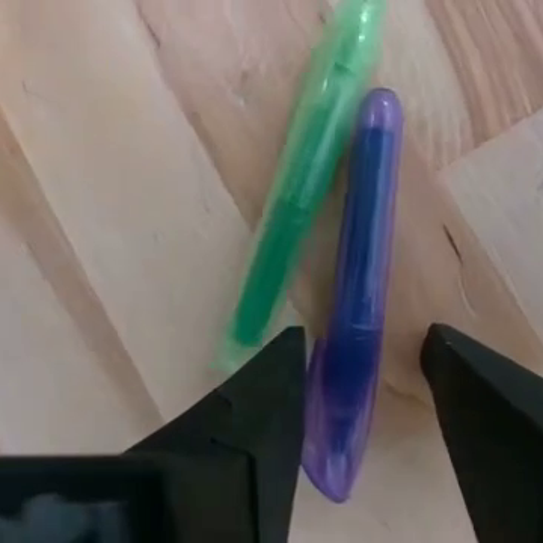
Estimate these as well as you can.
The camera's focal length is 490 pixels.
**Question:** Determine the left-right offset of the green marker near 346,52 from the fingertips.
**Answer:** left: 0.8 cm

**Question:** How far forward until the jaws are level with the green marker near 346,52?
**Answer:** 1.5 cm

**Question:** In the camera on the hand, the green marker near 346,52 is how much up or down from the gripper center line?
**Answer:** up: 6.2 cm

